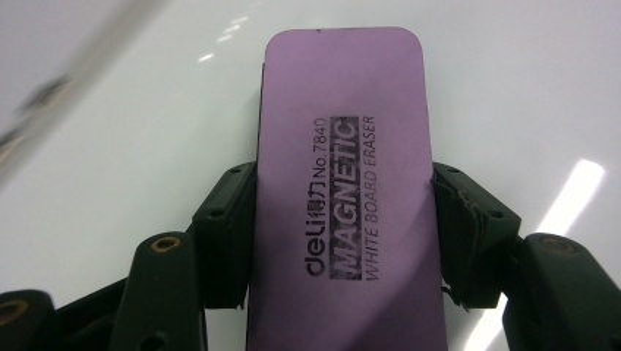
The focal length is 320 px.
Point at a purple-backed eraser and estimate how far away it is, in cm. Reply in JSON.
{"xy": [346, 294], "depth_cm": 7.6}
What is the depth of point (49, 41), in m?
0.175
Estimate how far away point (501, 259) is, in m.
0.067
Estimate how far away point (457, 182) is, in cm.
7.9
